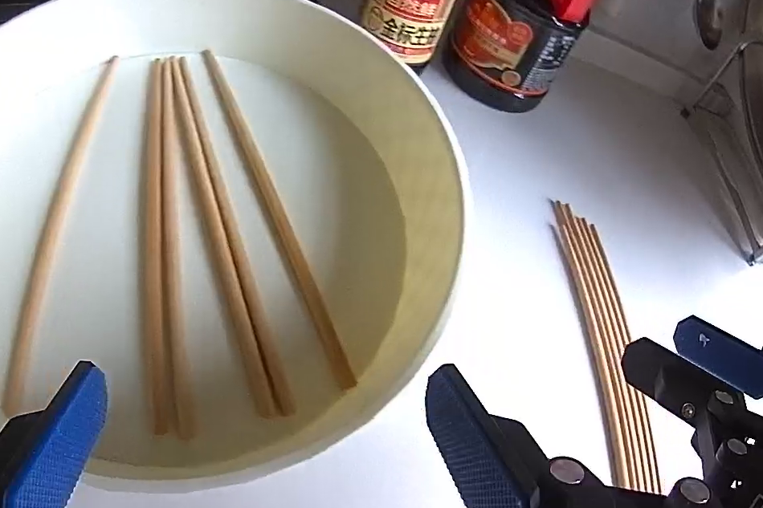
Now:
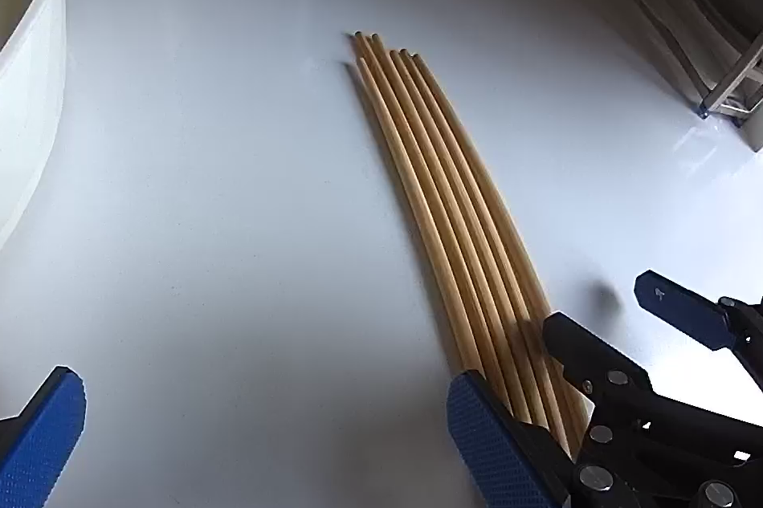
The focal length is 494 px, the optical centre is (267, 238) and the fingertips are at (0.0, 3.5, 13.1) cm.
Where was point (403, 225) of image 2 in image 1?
[587, 351]
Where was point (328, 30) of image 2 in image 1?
[537, 194]
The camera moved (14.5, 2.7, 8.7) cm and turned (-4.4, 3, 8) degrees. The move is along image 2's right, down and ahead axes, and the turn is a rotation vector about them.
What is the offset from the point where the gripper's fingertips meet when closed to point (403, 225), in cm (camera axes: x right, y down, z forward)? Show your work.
Match in image 1: (587, 351)
Lens distortion: too large to triangulate
Depth ≈ 19.6 cm
Right of the camera ≈ 5.6 cm
Down from the camera ≈ -0.5 cm
From the fingertips = (right, down, depth) - fingertips = (5.6, -0.5, 19.6) - (0.0, 3.5, 13.1) = (5.6, -4.0, 6.5) cm
If I closed now, would that point be between the fingertips? no
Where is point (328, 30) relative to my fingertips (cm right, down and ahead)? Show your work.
Match in image 1: (537, 194)
Lens distortion: too large to triangulate
Depth ≈ 24.8 cm
Right of the camera ≈ 3.3 cm
Down from the camera ≈ -11.2 cm
From the fingertips = (right, down, depth) - fingertips = (3.3, -11.2, 24.8) - (0.0, 3.5, 13.1) = (3.3, -14.7, 11.7) cm
If I closed now, would that point be between the fingertips? no
